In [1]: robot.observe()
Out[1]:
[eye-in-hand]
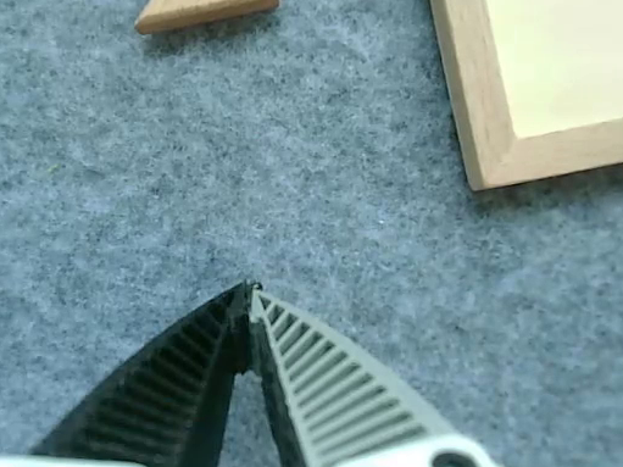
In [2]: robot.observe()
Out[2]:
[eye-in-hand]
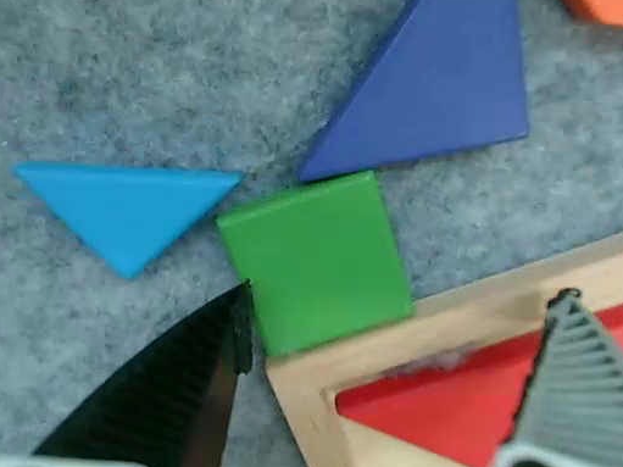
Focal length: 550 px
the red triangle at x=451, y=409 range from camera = 13 cm
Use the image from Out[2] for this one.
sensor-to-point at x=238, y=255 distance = 12 cm
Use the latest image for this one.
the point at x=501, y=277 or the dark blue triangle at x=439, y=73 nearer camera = the dark blue triangle at x=439, y=73
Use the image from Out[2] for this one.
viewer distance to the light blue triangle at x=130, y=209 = 12 cm
